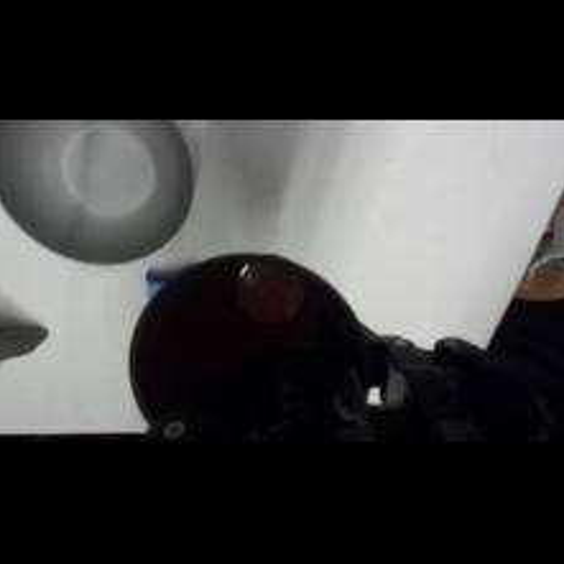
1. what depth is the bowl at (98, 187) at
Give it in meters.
The bowl at (98, 187) sits about 0.345 m away.
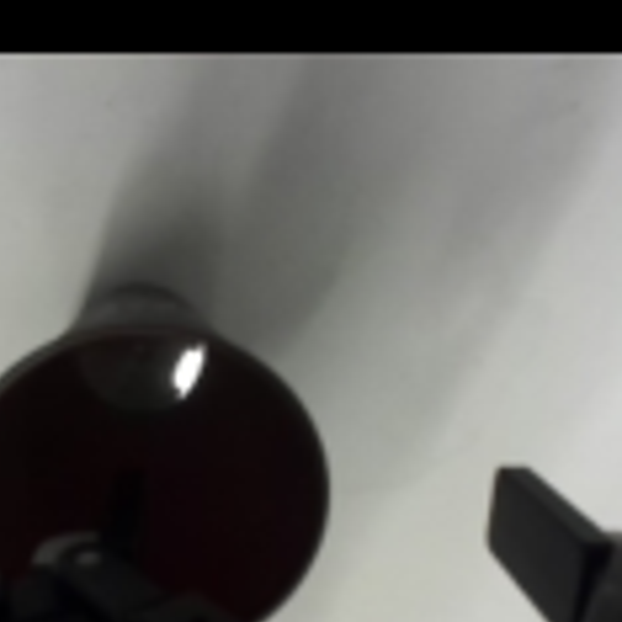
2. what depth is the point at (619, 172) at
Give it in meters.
The point at (619, 172) sits about 0.306 m away.
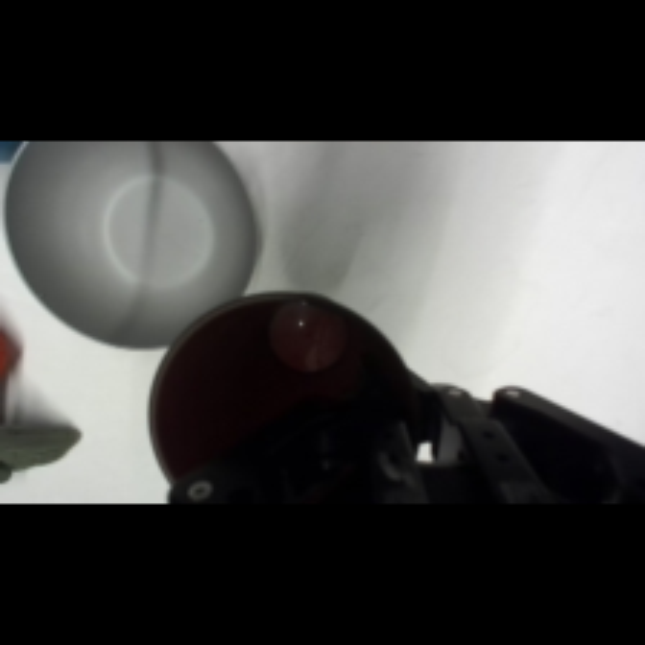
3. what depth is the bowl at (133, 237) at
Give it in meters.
The bowl at (133, 237) sits about 0.307 m away.
